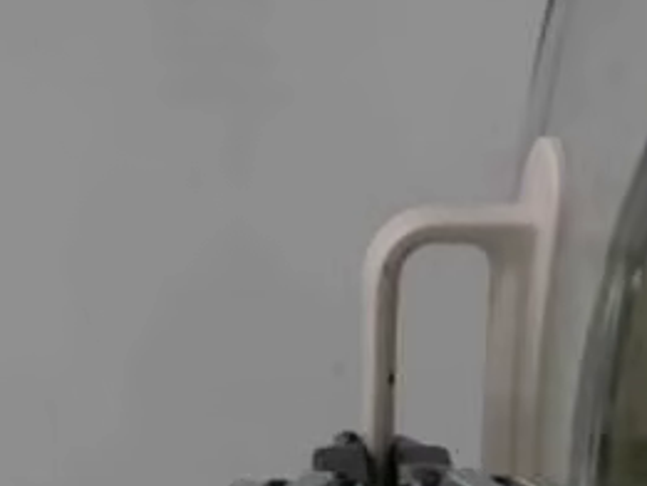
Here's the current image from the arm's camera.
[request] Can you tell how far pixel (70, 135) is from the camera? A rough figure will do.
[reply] That's 51 cm.
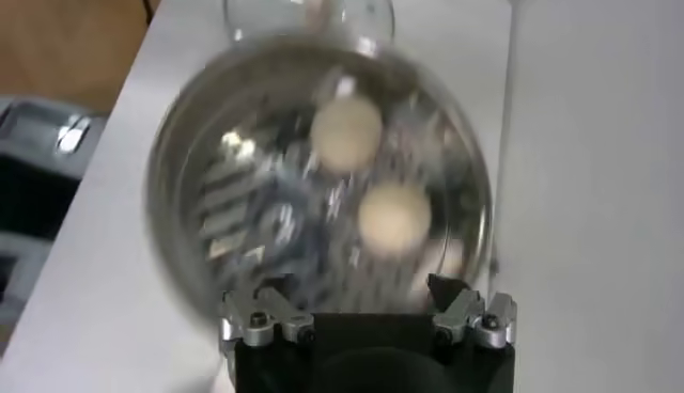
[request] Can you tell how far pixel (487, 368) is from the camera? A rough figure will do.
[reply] That's 13 cm.
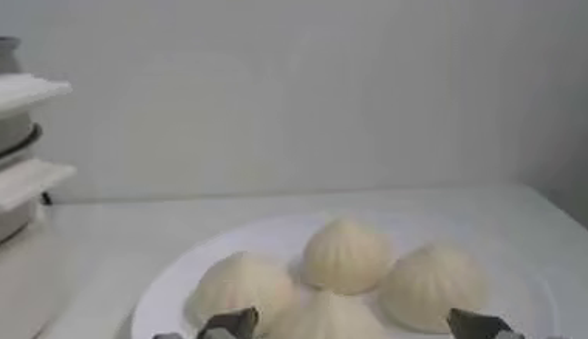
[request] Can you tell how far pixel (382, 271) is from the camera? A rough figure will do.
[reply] That's 42 cm.
